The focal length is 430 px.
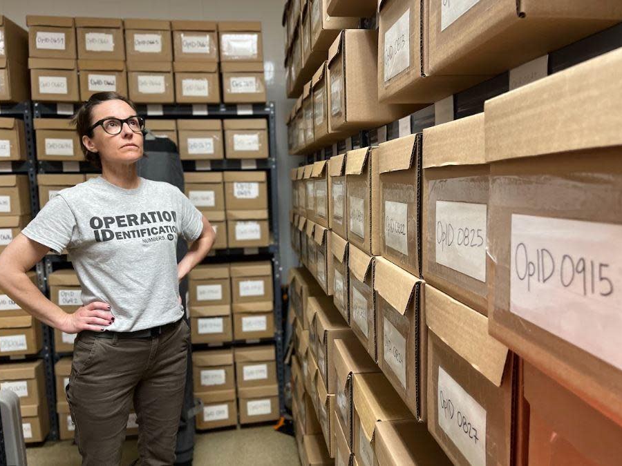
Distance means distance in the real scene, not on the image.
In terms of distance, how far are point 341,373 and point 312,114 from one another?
0.95 metres

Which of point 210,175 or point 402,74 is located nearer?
point 402,74

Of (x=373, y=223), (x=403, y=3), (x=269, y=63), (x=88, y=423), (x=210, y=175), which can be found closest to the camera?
(x=403, y=3)

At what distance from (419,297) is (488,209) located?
241 mm

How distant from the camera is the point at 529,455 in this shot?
411 millimetres

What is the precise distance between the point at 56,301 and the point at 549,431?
2420 millimetres

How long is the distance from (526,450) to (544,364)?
5.7 inches

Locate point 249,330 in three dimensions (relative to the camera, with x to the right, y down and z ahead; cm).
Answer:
(-35, 56, 248)

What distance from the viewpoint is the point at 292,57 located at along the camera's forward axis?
2153mm

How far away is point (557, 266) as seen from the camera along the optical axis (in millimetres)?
320

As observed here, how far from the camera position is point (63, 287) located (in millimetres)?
2258

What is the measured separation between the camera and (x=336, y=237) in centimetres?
124

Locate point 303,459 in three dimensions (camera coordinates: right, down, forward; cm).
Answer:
(-3, 104, 198)

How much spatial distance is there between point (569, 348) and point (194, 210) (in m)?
1.55

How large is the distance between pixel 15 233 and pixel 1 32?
1.00 m

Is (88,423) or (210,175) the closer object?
(88,423)

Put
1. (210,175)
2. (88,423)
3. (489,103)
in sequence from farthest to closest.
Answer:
1. (210,175)
2. (88,423)
3. (489,103)

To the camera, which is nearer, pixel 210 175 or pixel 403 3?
pixel 403 3

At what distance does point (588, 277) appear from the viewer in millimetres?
289

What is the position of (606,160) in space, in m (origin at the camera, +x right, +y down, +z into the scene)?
(0.19, -0.05, 0.27)

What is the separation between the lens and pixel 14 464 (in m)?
1.15

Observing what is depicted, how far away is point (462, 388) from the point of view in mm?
538

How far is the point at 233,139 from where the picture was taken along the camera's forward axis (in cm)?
239
